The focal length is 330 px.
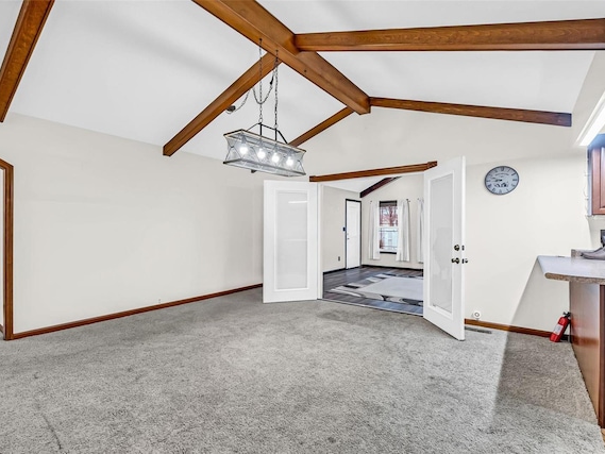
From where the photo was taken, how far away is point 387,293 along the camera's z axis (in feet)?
19.3

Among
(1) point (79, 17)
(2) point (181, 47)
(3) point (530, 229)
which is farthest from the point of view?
(3) point (530, 229)

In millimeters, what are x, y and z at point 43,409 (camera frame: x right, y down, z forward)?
(-1762, 1240, 2137)

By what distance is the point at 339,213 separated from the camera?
9016 mm

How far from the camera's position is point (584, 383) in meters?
2.65

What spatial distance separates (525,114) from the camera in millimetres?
3800

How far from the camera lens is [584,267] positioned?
2.45 m

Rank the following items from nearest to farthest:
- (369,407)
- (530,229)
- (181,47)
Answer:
(369,407) → (181,47) → (530,229)

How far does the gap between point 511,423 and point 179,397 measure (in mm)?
2220

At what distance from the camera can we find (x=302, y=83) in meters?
4.32

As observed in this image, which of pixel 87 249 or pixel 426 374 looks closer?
pixel 426 374

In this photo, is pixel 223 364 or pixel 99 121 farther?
pixel 99 121

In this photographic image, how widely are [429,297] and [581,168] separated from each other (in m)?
2.12

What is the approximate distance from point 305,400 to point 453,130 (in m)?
3.71

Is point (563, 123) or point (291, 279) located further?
point (291, 279)

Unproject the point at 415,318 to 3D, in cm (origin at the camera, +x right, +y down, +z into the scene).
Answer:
(148, 121, 440)

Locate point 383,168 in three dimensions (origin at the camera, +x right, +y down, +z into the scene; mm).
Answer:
(1187, -867, 4899)

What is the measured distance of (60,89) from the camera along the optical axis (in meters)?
3.29

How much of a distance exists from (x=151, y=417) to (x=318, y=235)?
12.4ft

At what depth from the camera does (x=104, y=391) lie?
2.38 m

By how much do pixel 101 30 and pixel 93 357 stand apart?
9.77 ft

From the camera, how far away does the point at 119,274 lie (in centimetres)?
429

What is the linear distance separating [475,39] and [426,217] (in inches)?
89.6
